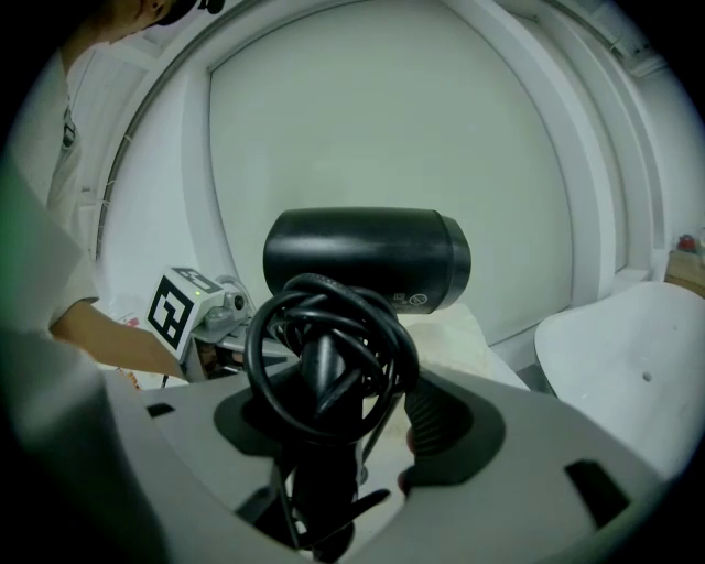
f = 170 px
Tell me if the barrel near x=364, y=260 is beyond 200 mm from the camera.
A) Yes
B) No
B

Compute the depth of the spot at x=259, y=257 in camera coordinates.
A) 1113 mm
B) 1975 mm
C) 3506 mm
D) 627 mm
D

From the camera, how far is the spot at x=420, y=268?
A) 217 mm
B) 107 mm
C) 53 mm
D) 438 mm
B

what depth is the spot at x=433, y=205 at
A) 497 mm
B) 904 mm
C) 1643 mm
A

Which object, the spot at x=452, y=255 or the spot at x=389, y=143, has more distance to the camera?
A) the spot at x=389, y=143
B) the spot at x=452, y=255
A

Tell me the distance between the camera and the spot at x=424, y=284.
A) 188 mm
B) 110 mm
B

